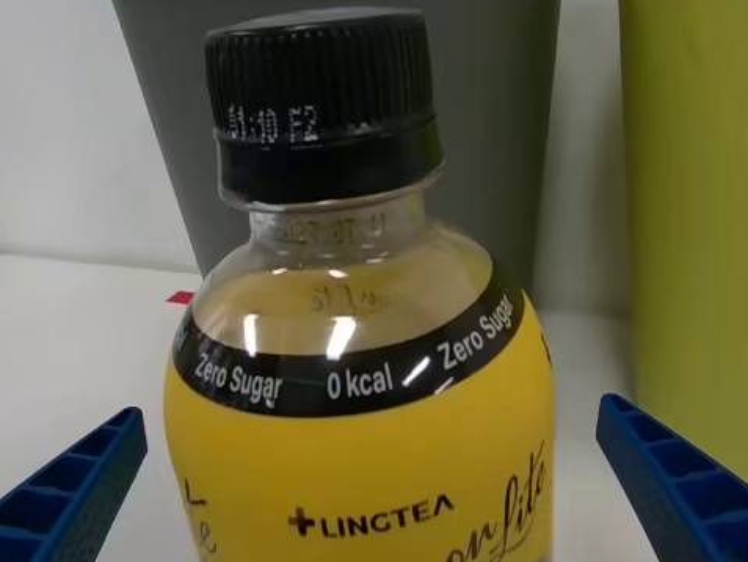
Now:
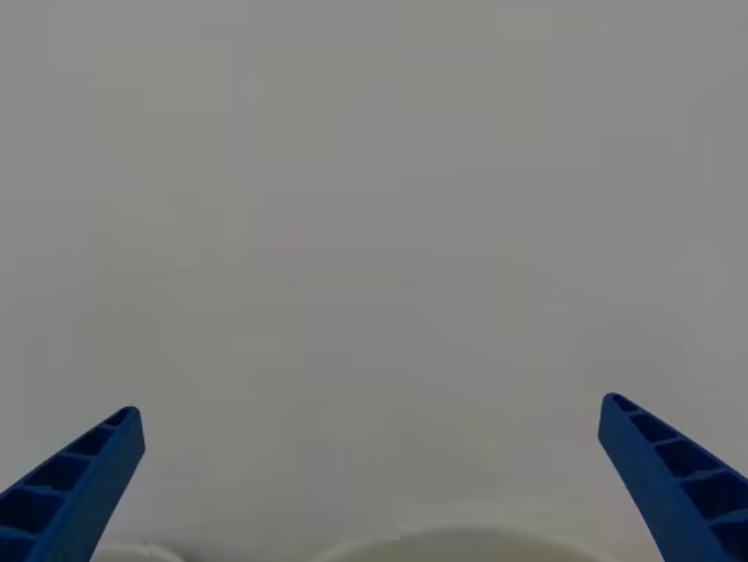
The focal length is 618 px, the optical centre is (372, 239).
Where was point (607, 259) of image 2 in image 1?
out of view
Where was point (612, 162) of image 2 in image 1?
out of view
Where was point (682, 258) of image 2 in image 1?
out of view
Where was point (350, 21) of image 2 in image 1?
out of view
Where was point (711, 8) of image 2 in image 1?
out of view
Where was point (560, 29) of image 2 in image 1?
out of view
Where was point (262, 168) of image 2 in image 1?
out of view
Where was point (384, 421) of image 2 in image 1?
out of view
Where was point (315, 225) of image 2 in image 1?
out of view
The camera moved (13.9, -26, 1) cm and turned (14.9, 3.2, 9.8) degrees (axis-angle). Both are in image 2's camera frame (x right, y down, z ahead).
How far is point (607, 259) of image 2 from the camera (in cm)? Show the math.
Match in image 1: out of view, so can't triangulate
Estimated depth: about 25.8 cm
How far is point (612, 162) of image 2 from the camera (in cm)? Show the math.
Match in image 1: out of view, so can't triangulate
Estimated depth: about 25.6 cm
